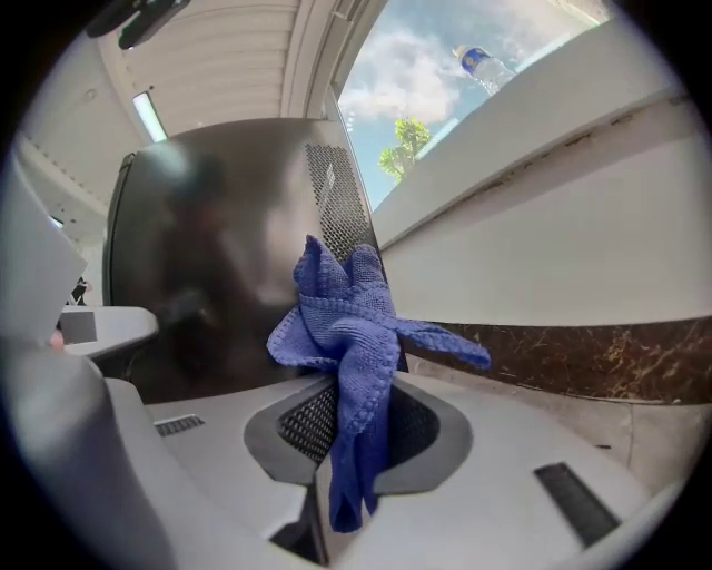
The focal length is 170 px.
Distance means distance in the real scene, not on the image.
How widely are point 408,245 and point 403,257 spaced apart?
0.04 meters

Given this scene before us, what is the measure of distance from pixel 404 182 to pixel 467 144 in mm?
142

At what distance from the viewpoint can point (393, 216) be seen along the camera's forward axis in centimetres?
36.0

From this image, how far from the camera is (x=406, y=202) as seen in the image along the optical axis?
30.9cm

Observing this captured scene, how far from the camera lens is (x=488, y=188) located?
183 millimetres

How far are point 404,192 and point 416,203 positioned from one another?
4.0 centimetres

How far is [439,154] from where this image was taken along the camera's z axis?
20.8cm

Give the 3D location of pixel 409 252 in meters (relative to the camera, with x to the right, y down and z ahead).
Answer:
(0.112, -0.076, 0.376)

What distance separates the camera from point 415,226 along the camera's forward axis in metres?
0.33

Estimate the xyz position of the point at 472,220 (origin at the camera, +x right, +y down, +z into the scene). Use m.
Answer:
(0.172, -0.099, 0.224)

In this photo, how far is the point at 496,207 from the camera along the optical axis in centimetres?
18.5

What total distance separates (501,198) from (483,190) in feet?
0.09

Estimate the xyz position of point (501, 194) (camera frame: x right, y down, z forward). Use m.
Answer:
(0.190, -0.123, 0.172)

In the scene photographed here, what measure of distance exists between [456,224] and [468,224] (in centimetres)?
2.2

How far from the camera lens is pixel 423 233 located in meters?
0.32

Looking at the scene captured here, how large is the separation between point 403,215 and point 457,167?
146 mm

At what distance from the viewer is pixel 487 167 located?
0.528ft

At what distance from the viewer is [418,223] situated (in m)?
0.31
